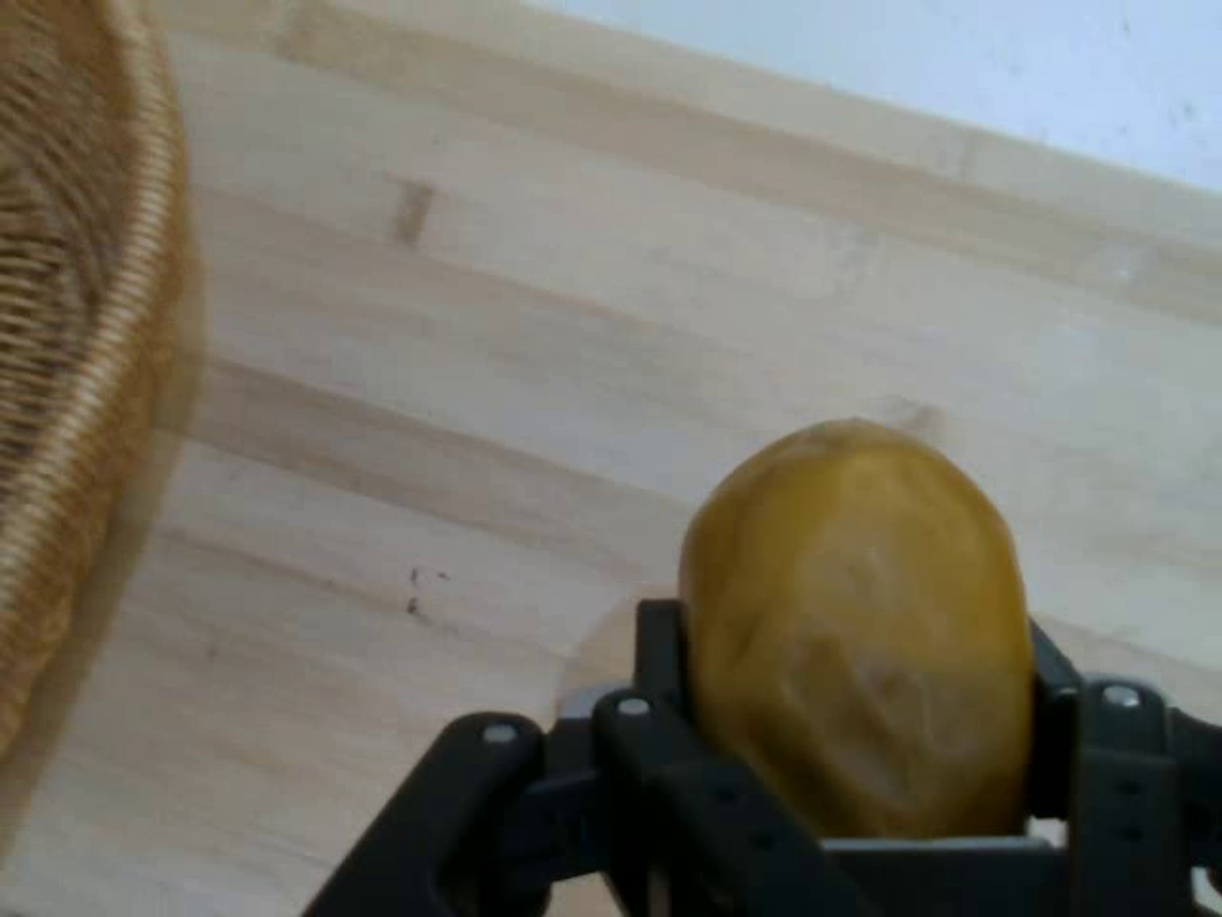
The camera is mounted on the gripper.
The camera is 28.8 centimeters above the table.
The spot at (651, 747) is 16.1 centimeters above the table.
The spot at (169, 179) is 7.8 centimeters above the table.
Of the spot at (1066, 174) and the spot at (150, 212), the spot at (1066, 174) is lower.
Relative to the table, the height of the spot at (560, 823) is 15.3 centimeters.
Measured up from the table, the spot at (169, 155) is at 7.8 centimeters.
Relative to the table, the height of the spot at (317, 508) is 0.0 centimeters.
